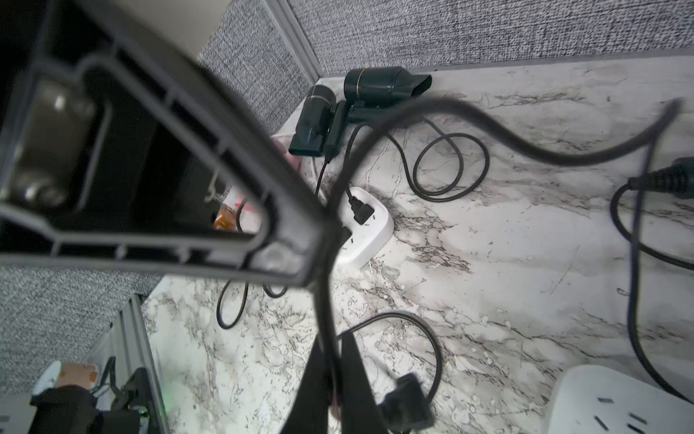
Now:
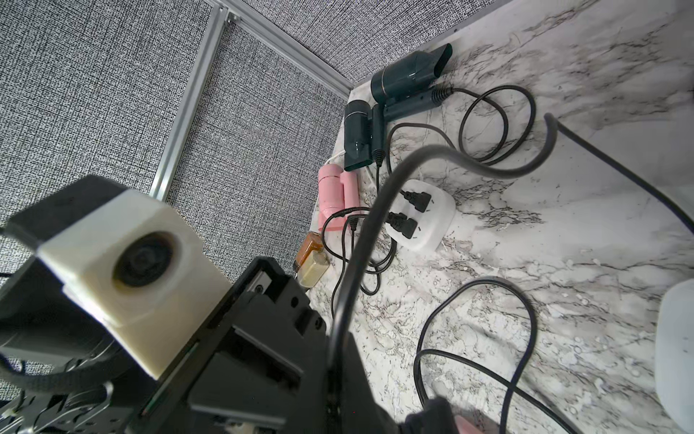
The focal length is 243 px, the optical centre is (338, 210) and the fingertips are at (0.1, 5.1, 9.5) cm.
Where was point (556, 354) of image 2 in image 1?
[451, 409]
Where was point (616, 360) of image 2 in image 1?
[504, 426]
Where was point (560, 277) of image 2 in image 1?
[473, 331]
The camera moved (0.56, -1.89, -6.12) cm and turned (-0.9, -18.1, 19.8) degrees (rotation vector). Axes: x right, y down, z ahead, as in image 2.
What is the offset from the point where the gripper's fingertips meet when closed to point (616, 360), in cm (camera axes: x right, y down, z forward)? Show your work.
Same point in image 1: (504, 426)
Lens distortion: small
Corrected for the turn = (504, 426) rotated by (0.9, 18.1, -19.8) degrees = (754, 396)
Shift in x = 754 - 616 = 138 px
Pixels from centre = 754 - 338 = 416 px
Depth = (focal length · move right - pixels from centre · move ahead) / shift = (243 · 0.56 - 416 · (-6.12)) / 138 = (136.08 - (-2545.92)) / 138 = 2682 / 138 = 19.4 cm
Right of the camera ≈ 22.3 cm
Down from the camera ≈ 11.1 cm
Offset = (right, down, depth) - fingertips = (22.3, 11.1, 19.4) - (0.1, 5.1, 9.5) = (22.2, 6.0, 9.9) cm
Is that point where the fingertips would close? no
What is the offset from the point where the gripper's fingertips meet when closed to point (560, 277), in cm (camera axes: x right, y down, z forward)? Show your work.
Same point in image 1: (473, 331)
Lens distortion: small
Corrected for the turn = (473, 331) rotated by (0.9, 18.1, -19.8) degrees = (646, 279)
Shift in x = 646 - 560 = 86 px
Pixels from centre = 646 - 338 = 308 px
Depth = (focal length · move right - pixels from centre · move ahead) / shift = (243 · 0.56 - 308 · (-6.12)) / 86 = (136.08 - (-1884.96)) / 86 = 2021.04 / 86 = 23.5 cm
Right of the camera ≈ 21.6 cm
Down from the camera ≈ 6.1 cm
Offset = (right, down, depth) - fingertips = (21.6, 6.1, 23.5) - (0.1, 5.1, 9.5) = (21.5, 1.0, 14.0) cm
Is that point where the fingertips would close? no
